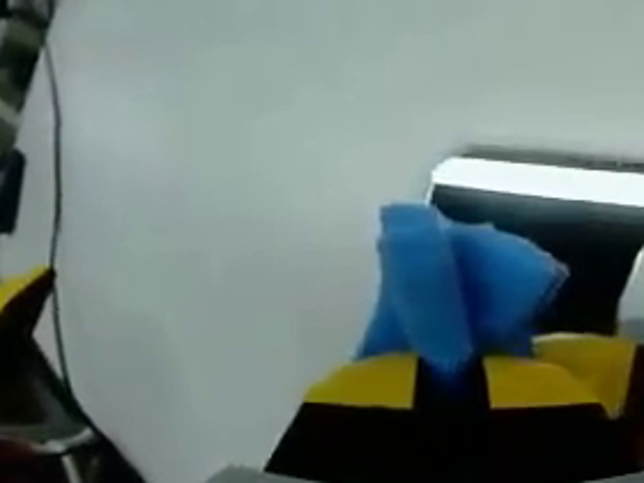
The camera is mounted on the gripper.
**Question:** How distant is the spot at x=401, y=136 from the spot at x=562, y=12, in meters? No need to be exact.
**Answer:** 0.07 meters

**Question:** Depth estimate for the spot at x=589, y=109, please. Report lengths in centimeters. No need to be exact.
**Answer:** 12 centimeters

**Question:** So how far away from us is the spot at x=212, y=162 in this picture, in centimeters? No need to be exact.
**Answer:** 24 centimeters

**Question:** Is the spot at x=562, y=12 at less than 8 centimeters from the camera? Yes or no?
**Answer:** no

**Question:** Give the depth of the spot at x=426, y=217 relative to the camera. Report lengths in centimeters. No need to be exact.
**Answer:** 12 centimeters

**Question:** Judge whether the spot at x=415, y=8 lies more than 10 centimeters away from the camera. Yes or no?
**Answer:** yes

